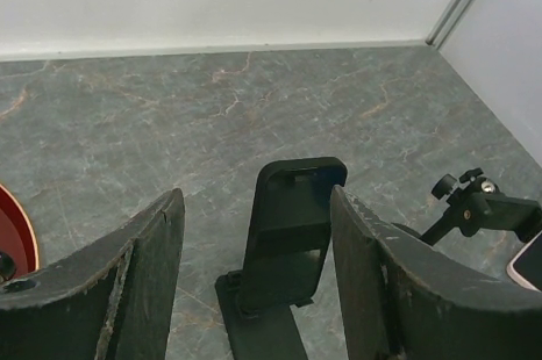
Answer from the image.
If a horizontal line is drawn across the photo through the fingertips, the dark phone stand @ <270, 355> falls below it.
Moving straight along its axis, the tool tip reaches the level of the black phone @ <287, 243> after 0.095 m.
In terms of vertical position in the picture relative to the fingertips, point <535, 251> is further down.
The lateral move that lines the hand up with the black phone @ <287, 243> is 0.023 m to the right.
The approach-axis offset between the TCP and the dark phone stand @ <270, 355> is 0.039 m.
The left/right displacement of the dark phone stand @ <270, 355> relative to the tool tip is 0.009 m to the right.
